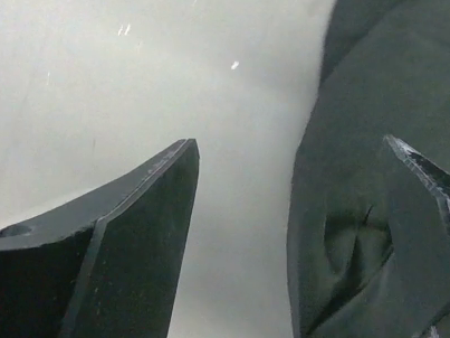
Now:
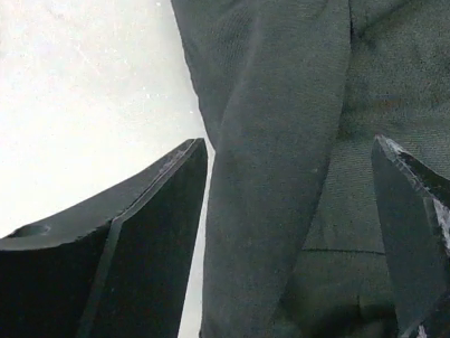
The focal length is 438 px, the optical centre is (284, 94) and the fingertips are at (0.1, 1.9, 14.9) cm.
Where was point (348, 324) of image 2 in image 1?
[356, 224]
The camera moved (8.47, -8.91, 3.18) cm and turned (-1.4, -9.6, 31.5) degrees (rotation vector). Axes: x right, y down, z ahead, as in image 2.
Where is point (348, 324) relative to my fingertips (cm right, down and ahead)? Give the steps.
Same point in image 1: (356, 224)
Lens distortion: small
With the camera's turn undone = (356, 224) rotated by (1.4, 9.6, -31.5) degrees = (489, 140)
Parallax in y = 140 - 324 = -184 px
Pixels from centre = 140 - 94 = 46 px
Depth = (focal length * move down - pixels from centre * move ahead) / parallax = (438 * (-8.91) - 46 * 3.18) / (-184) = (-3902.58 - 146.28) / (-184) = -4048.86 / (-184) = 22.0 cm
Right of the camera = (x - centre x) * depth / focal length = (348 - 284) * 22.0 / 438 = 3.2 cm
Down from the camera = (y - centre y) * depth / focal length = (324 - 94) * 22.0 / 438 = 11.6 cm
From the fingertips = (right, down, depth) - fingertips = (3.2, 11.6, 22.0) - (0.1, 1.9, 14.9) = (3.1, 9.7, 7.1) cm
Would the fingertips close on that exact spot? no
